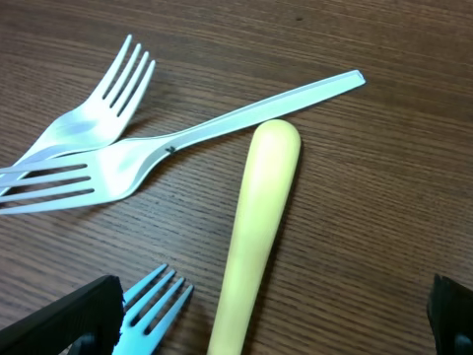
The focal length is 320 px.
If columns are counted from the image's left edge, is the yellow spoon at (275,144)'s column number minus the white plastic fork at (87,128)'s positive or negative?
Positive.
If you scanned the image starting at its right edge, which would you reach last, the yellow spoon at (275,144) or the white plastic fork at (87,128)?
The white plastic fork.
